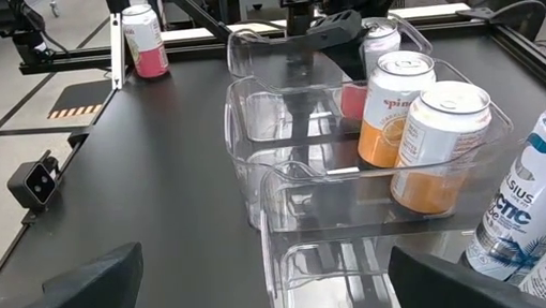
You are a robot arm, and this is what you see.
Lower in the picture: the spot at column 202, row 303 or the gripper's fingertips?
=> the spot at column 202, row 303
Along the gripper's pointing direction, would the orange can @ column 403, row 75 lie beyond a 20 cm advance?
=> yep
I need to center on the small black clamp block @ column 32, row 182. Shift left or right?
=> left
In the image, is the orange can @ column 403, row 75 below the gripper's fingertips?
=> nope
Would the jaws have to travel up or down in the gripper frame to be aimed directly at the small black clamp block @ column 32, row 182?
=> down
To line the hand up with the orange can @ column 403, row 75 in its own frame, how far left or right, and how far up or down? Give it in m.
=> right: 0.158 m; up: 0.045 m
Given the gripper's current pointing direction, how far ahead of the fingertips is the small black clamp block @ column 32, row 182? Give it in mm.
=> about 318 mm
